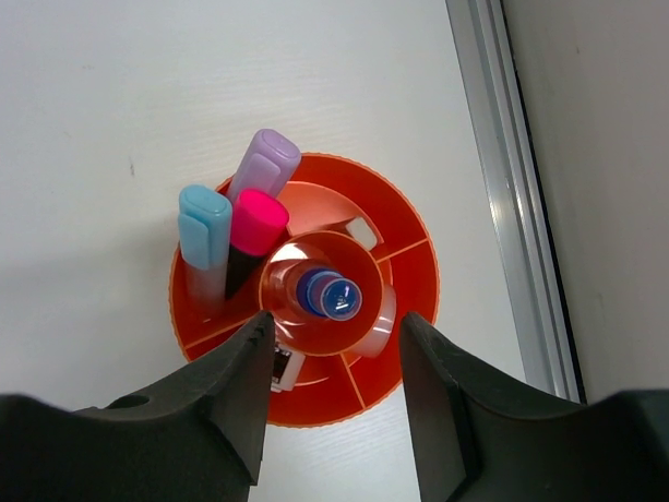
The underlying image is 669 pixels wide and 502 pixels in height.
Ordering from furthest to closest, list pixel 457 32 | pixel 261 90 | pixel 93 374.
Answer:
pixel 457 32 > pixel 261 90 > pixel 93 374

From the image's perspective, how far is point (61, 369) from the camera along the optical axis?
0.286 m

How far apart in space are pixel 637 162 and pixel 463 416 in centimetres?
35.4

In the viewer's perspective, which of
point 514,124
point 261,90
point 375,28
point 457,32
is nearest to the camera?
point 261,90

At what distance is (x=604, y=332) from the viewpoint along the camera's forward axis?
1.305 ft

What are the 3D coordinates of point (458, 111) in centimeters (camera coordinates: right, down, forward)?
(10.5, -11.7, 36.0)

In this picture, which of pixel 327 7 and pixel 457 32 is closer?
pixel 327 7

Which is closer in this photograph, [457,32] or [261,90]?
[261,90]

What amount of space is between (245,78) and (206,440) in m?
0.297

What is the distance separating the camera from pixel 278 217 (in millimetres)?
201

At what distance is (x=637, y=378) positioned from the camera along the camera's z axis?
0.377 m

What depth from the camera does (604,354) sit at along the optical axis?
1.326 ft

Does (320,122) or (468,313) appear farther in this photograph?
(468,313)

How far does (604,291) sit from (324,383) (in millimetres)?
287

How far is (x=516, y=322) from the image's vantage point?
1.255 ft

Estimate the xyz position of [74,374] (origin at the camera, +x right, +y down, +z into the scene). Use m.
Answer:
(-0.174, 0.083, 0.288)

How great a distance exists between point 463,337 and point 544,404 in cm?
30.4

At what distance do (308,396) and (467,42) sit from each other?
0.329 metres

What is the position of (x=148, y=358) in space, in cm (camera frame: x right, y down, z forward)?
(-12.9, 7.5, 29.9)

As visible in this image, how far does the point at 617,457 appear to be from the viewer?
1.46 inches

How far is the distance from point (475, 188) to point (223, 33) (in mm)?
233

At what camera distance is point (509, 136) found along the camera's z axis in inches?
15.32

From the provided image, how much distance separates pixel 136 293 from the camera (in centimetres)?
29.8
